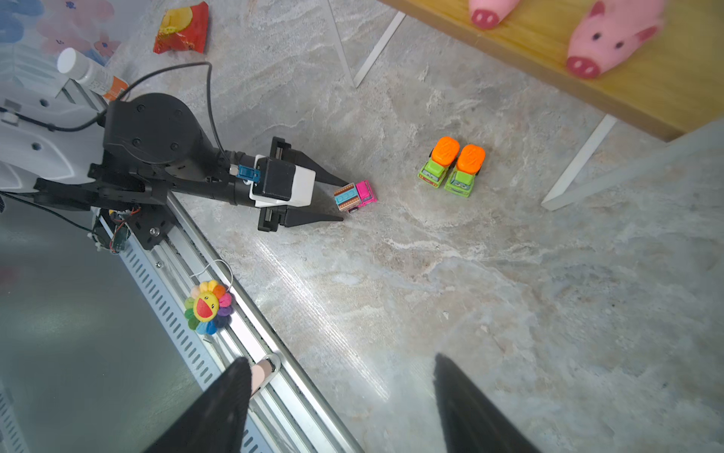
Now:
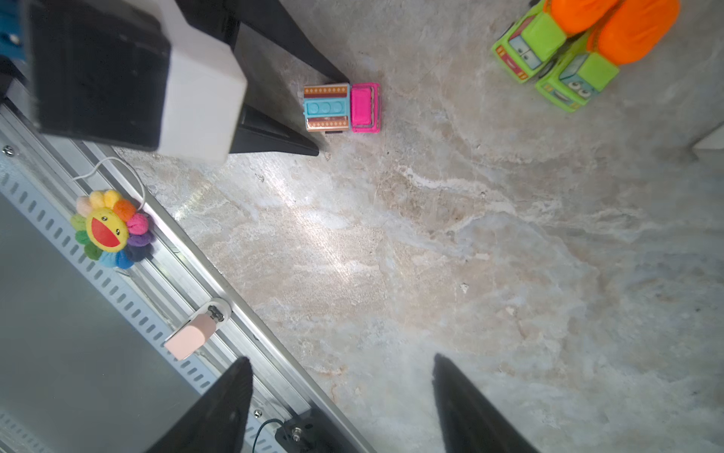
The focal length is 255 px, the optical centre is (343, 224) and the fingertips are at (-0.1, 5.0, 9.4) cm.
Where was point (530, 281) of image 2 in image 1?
[489, 302]
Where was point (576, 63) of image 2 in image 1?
[453, 176]
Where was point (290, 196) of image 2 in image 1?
[322, 267]
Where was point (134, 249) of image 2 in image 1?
[220, 318]
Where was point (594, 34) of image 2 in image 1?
[456, 164]
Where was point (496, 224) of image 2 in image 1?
[451, 265]
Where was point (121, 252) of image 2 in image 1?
[211, 321]
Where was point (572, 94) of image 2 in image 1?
[460, 188]
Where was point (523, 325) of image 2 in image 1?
[498, 339]
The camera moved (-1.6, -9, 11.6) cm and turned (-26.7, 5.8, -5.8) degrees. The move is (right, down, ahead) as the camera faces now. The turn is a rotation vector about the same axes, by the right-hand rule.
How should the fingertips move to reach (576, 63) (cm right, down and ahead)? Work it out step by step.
In image 1: (453, 176)
Lens distortion: small
With the camera's turn undone = (453, 176) rotated by (26.7, -5.8, 5.8) degrees = (455, 49)
Parallax in x = 455 - 576 = -121 px
Pixels from centre = 455 - 343 = 112 px
Depth = (focal length * move right - pixels from centre * move ahead) / parallax = (255 * (-1.6) - 112 * 11.6) / (-121) = (-408 - 1299.2) / (-121) = -1707.2 / (-121) = 14.1 cm
Right of the camera: about 13.0 cm
Down from the camera: about -8.4 cm
From the fingertips = (right, down, depth) - fingertips = (13.0, -8.4, 14.1) - (-0.1, 5.0, 9.4) = (13.1, -13.4, 4.7) cm
Between the fingers? no
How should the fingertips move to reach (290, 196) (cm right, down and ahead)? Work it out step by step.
In image 1: (322, 267)
Lens distortion: small, but non-square pixels can throw off triangulation
Estimated depth: about 21.7 cm
Right of the camera: about -4.4 cm
Down from the camera: about -2.2 cm
From the fingertips = (right, down, depth) - fingertips = (-4.4, -2.2, 21.7) - (-0.1, 5.0, 9.4) = (-4.3, -7.2, 12.3) cm
Between the fingers? no
